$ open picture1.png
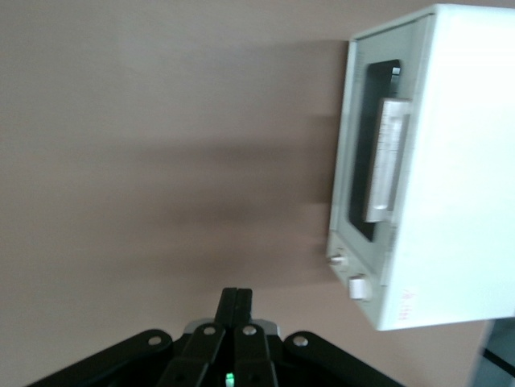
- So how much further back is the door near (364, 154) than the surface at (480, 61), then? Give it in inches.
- Close to 4.8 inches.
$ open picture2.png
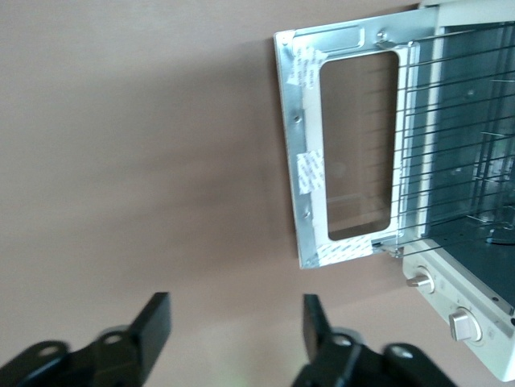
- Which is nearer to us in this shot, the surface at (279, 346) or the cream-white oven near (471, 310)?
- The cream-white oven near (471, 310) is the nearer one.
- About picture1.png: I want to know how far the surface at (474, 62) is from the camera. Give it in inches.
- It's roughly 11.5 inches from the lens.
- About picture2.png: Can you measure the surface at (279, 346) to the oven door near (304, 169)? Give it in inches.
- I'd say 13.4 inches.
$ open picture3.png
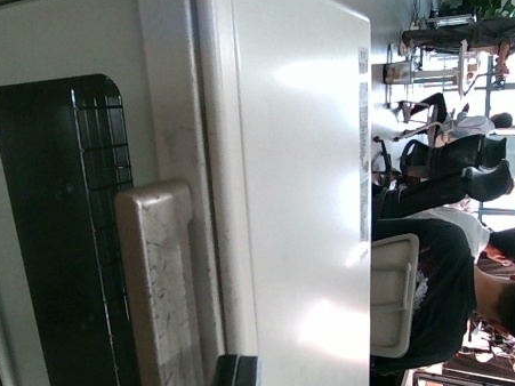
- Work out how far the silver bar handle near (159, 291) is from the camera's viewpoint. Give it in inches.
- Around 6.0 inches.
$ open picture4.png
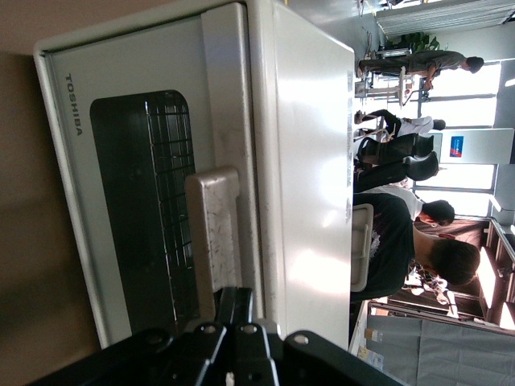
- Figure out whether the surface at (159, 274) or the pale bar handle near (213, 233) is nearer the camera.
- Should be the pale bar handle near (213, 233).
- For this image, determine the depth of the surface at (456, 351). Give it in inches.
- It's roughly 91.3 inches from the lens.
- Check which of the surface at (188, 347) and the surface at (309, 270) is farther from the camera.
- The surface at (309, 270) is the farther one.
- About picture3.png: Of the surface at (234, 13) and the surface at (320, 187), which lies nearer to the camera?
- The surface at (234, 13), it seems.
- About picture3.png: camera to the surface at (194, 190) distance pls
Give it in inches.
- It's 6.4 inches away.
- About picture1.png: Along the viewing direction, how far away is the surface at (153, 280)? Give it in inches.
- I'd estimate 20.9 inches.
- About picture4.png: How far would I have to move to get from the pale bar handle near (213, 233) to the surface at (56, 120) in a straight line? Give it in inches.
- Looks like 6.6 inches.
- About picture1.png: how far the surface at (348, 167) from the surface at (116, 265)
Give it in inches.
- That's roughly 16.0 inches.
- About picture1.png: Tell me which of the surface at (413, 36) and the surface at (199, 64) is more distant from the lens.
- It would be the surface at (199, 64).
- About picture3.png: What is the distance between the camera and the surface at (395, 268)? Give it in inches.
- The depth is 59.0 inches.
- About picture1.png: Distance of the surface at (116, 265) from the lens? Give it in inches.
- It's roughly 20.1 inches from the lens.
